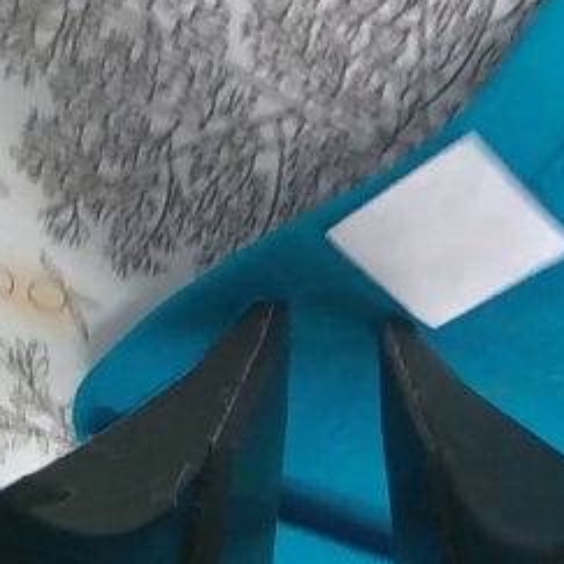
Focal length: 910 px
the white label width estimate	3cm
